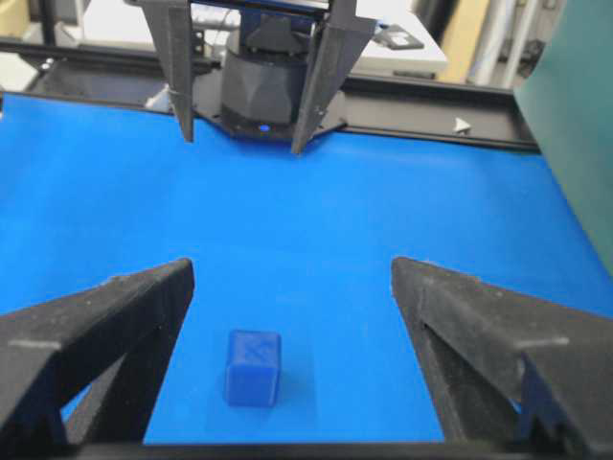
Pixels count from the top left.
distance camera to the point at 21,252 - 541 mm.
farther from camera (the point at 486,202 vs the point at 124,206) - The point at 486,202.
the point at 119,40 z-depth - 998 mm.
